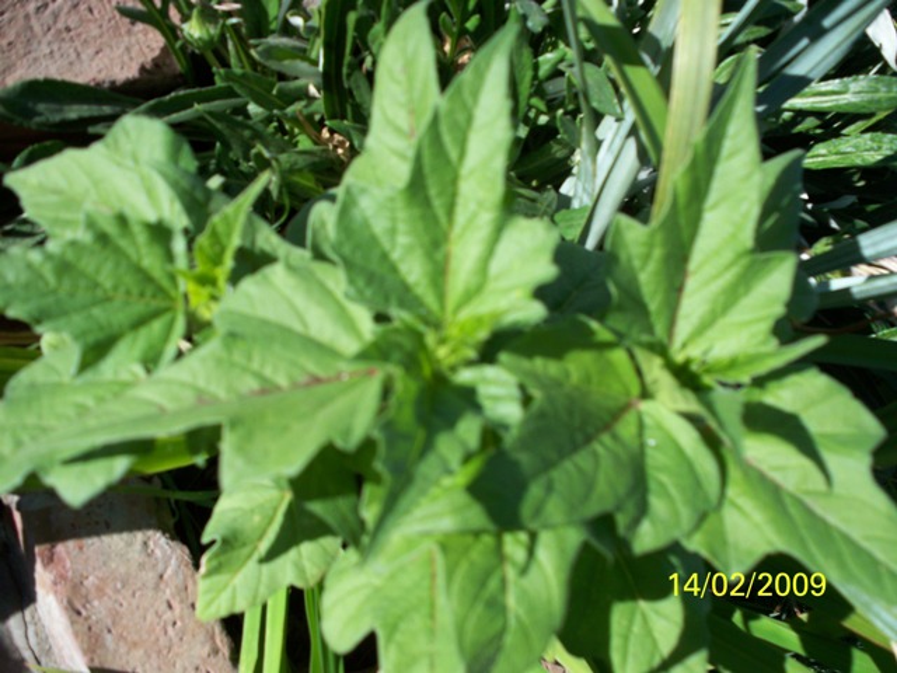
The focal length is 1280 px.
### how far away is the green leaf at (450,220) from the camera in this shot
Use millimeters.
401 millimetres

### What's the range from the camera to the spot at pixel (400,362)? Use millimeters.
371 millimetres

### Estimate depth: the spot at pixel (342,516). Use millimeters.
411 millimetres

### The spot at pixel (400,362) and the green leaf at (450,220): distance? Use millimeters.
56 millimetres

### What's the range from the camera to the spot at pixel (394,474)? Use millimeters.
341 millimetres

### What distance is the spot at pixel (450,140) from the camera at? Use millimeters.
392 millimetres

### Any idea how far the spot at pixel (342,516) is from the spot at pixel (394,474)? Use millimeters.
75 millimetres

